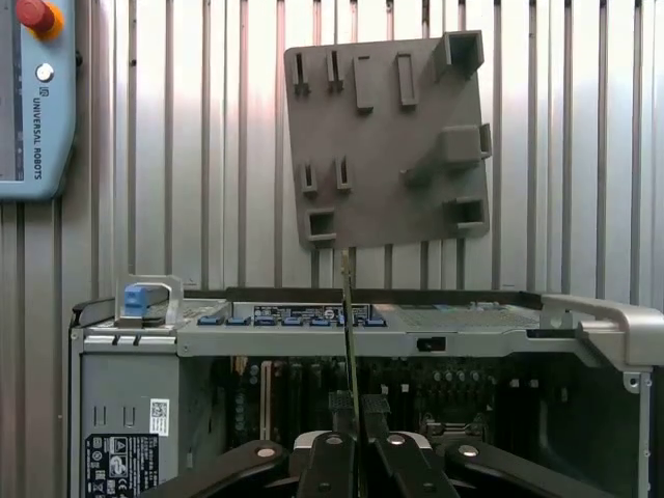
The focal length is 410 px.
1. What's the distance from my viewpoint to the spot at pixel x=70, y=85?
approx. 402 mm
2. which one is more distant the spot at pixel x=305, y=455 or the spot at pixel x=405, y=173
the spot at pixel x=405, y=173
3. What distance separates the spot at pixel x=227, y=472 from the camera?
approx. 97 mm
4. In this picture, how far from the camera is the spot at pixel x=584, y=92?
approx. 452 mm
